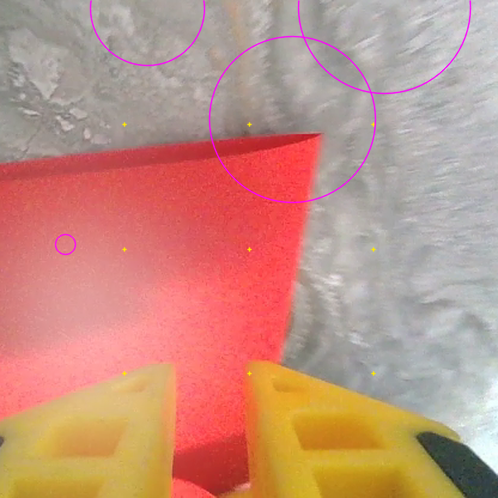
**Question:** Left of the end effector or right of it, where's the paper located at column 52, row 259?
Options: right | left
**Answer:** left

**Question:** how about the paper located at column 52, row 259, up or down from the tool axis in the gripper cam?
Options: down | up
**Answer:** up

